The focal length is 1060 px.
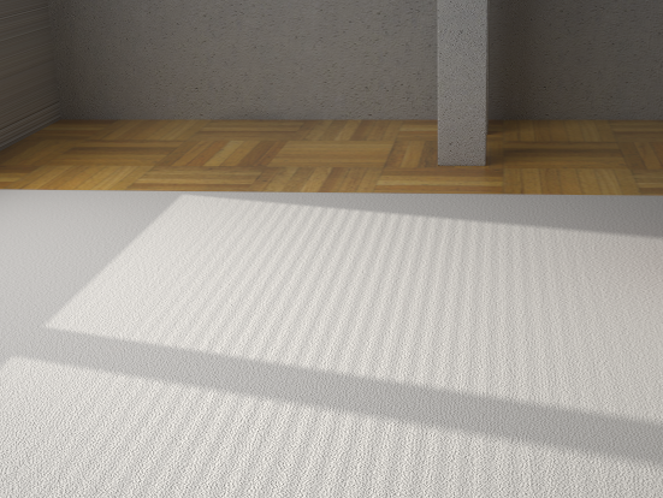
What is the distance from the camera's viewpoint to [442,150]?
174 inches

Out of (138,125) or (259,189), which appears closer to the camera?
(259,189)

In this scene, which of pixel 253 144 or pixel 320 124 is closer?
pixel 253 144

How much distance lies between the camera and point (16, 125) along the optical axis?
514cm

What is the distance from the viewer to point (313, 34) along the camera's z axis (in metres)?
5.31

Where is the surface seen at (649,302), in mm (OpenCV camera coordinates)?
(876, 147, 2919)

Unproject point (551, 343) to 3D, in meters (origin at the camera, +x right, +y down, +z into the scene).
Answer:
(0.56, 0.24, 2.68)

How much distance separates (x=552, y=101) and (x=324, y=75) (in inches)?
45.2

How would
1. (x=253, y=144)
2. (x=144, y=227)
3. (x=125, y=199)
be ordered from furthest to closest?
(x=253, y=144) > (x=125, y=199) > (x=144, y=227)

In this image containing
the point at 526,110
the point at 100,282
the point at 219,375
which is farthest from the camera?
the point at 526,110

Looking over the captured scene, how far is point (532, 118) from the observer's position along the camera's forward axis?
528 centimetres

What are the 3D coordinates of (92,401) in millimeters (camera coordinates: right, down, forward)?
(-551, 350, 2462)

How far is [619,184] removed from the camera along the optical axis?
4.08 m

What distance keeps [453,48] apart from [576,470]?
2526mm

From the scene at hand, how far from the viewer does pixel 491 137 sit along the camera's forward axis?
4.93 m

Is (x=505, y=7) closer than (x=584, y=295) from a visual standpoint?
No

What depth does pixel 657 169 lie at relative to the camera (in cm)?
429

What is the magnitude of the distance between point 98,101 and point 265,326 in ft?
10.2

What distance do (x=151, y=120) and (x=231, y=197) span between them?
5.38 ft

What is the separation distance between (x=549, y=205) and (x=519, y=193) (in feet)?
0.63

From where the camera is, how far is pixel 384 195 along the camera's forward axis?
4.04 metres

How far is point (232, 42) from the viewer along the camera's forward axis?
212 inches

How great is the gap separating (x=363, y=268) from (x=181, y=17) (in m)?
2.60
